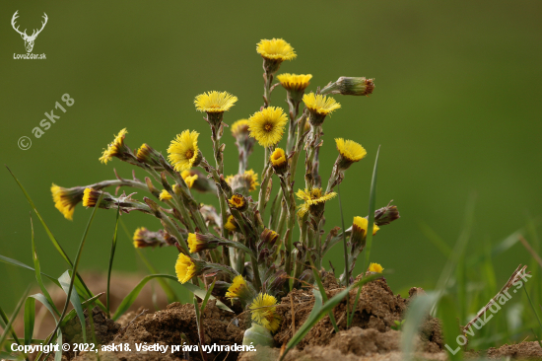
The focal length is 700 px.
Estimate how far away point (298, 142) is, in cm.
41.4
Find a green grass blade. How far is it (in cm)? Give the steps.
Pixel: (55, 241)
Edge pixels: (6, 166), (104, 311)
Span in pixels = √((104 - 6)² + (311 - 166)²) = 175 px
True span ≈ 10.6 cm
Distance = focal length · true span / span in pixels = 700 · 10.6 / 175 = 42.4 cm
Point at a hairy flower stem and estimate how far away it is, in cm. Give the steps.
Pixel: (267, 88)
Edge pixels: (266, 107), (267, 71)
Span in pixels = √((267 - 266)² + (107 - 71)²) = 36 px
True span ≈ 2.1 cm
Distance = focal length · true span / span in pixels = 700 · 2.1 / 36 = 40.8 cm
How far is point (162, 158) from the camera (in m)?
0.41
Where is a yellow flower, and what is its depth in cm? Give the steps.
Pixel: (215, 102)
Edge pixels: (194, 103), (237, 100)
Span in pixels = √((237 - 194)² + (103 - 100)²) = 43 px
True span ≈ 2.4 cm
Distance = focal length · true span / span in pixels = 700 · 2.4 / 43 = 39.1 cm
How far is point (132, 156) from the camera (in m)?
0.41
